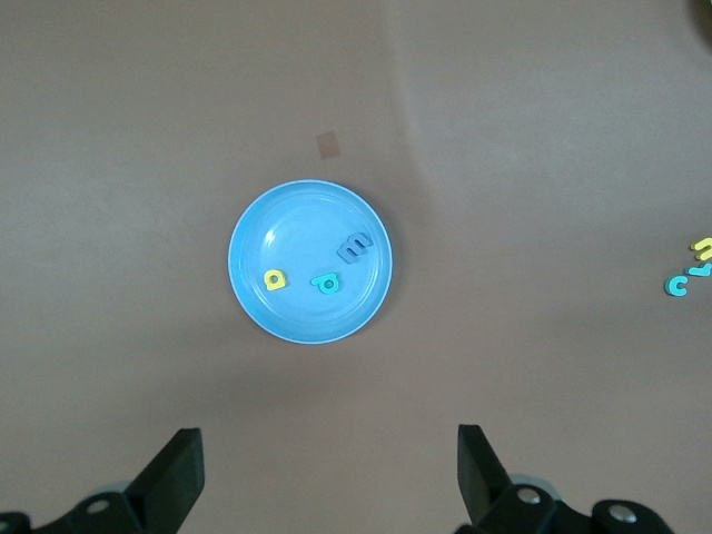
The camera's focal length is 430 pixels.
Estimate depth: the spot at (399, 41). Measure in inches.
19.9
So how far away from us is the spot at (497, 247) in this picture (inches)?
20.9
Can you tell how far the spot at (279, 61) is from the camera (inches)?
20.3
